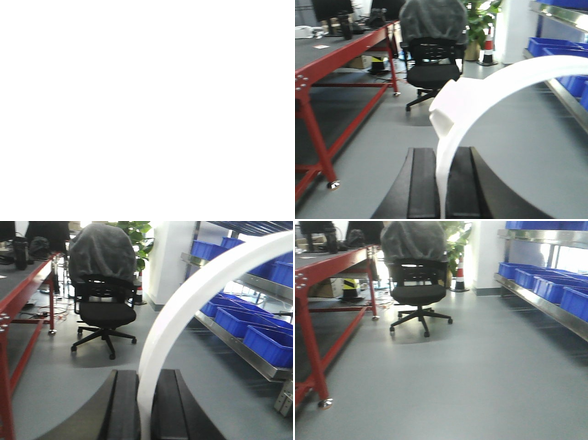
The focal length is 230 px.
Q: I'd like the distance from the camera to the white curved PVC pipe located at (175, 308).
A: About 9 cm
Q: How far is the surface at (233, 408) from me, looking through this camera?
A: About 173 cm
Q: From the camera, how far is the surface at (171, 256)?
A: About 304 cm
